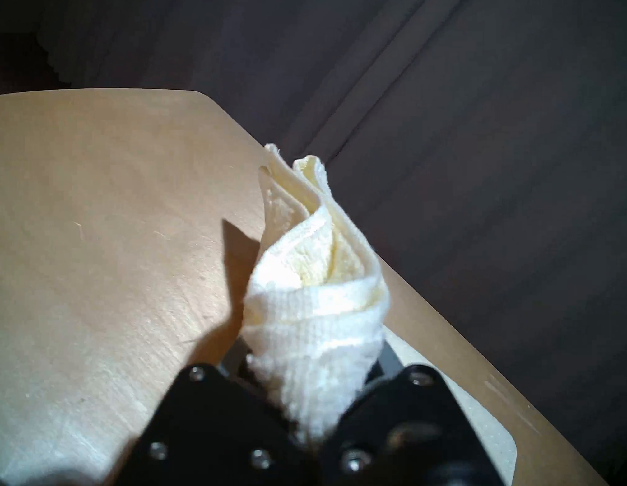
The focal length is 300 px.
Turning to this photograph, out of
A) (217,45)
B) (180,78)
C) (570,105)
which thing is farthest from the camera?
(180,78)

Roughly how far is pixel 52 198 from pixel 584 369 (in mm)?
1279

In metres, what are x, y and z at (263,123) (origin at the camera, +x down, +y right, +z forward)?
(-0.368, -0.156, 0.914)

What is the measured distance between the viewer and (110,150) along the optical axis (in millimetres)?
204

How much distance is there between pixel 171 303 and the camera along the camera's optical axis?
164 millimetres

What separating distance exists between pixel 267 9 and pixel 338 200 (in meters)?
0.59

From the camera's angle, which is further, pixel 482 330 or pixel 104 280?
pixel 482 330

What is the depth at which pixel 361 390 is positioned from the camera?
0.08 metres

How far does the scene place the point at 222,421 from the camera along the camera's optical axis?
0.07 metres

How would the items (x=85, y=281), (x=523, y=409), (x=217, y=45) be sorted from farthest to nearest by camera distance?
1. (x=217, y=45)
2. (x=523, y=409)
3. (x=85, y=281)

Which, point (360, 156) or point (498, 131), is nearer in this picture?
point (498, 131)

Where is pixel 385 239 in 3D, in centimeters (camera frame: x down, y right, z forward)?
(-1.0, 21.9, 91.9)

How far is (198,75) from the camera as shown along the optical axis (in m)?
0.93

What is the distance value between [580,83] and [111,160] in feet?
3.03

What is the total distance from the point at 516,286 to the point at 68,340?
984 mm

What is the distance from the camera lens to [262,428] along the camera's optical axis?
0.212 feet

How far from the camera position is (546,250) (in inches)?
29.48

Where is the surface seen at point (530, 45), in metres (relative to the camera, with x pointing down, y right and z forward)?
(-0.465, 0.516, 0.595)

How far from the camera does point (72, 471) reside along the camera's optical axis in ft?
0.29

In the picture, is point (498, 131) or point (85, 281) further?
point (498, 131)

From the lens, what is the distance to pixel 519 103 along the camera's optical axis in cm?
65.5

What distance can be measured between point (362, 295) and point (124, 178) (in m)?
0.19

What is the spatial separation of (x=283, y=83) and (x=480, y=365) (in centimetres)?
84.3
